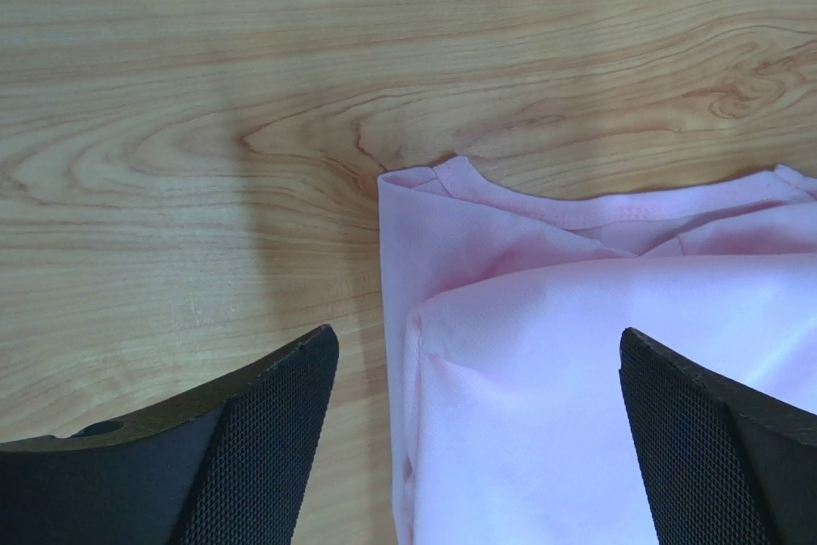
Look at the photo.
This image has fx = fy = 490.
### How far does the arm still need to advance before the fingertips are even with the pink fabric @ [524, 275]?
Roughly 1.4 in

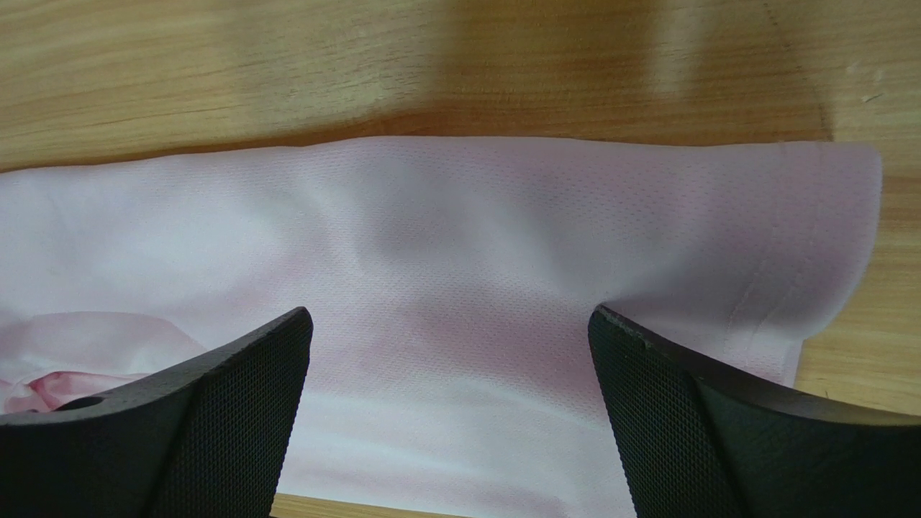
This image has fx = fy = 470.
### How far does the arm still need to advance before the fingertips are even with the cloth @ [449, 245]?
Roughly 0.9 in

